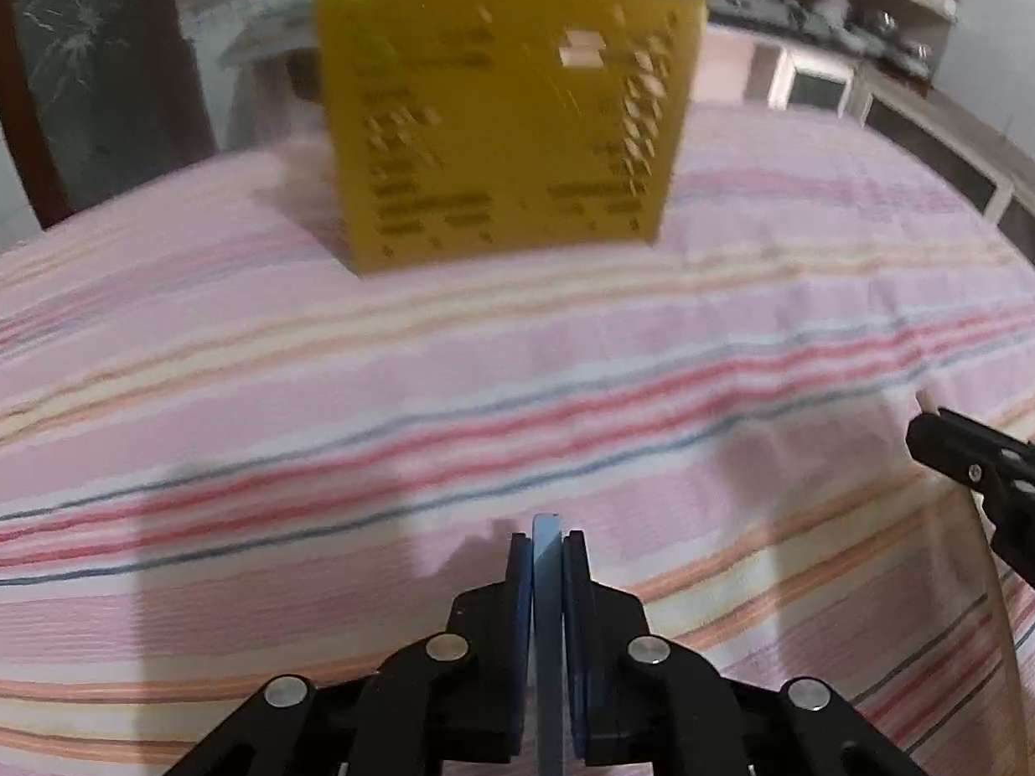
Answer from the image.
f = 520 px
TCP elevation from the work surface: 1.9 cm
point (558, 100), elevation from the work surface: 7.1 cm
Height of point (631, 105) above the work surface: 6.9 cm
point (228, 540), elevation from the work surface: 0.0 cm
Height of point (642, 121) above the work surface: 6.1 cm
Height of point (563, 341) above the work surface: 0.0 cm
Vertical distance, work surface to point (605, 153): 4.5 cm
